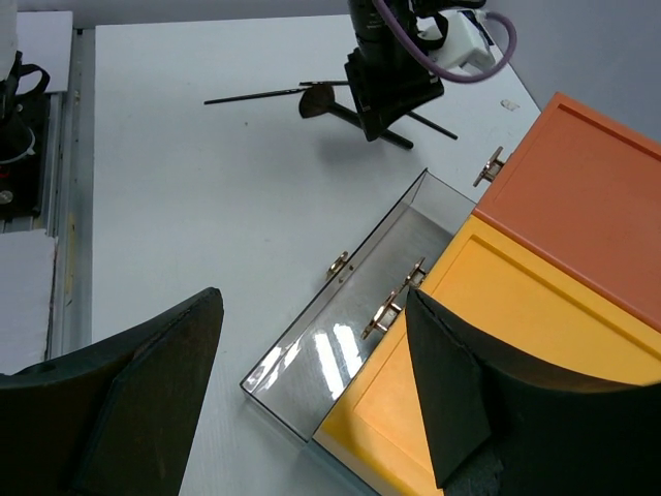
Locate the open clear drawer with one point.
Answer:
(351, 320)

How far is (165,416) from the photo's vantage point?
0.098 metres

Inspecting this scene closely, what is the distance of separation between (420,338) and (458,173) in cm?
51.2

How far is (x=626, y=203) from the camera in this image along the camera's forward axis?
0.286 meters

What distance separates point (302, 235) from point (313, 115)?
0.213 meters

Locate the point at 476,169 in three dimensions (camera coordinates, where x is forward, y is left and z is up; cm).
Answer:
(60.0, -21.7, 12.5)

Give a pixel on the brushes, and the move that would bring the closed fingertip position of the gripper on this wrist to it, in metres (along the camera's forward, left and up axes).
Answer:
(256, 97), offset (0.470, 0.108, 0.257)

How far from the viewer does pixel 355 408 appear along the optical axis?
7.92 inches

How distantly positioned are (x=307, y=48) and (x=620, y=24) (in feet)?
1.500

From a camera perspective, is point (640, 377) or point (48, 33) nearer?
point (640, 377)

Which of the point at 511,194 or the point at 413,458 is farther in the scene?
the point at 511,194

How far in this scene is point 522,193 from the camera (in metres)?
0.279

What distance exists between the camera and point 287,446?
0.397 metres

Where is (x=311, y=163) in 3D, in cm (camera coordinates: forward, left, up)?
(57.1, 2.8, 12.7)

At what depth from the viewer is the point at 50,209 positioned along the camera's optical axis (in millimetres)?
491

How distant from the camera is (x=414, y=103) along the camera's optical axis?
461 millimetres

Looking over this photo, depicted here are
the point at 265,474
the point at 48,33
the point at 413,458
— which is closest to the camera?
the point at 413,458

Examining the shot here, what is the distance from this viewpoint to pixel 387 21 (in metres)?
0.368

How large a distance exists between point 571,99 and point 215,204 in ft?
1.319
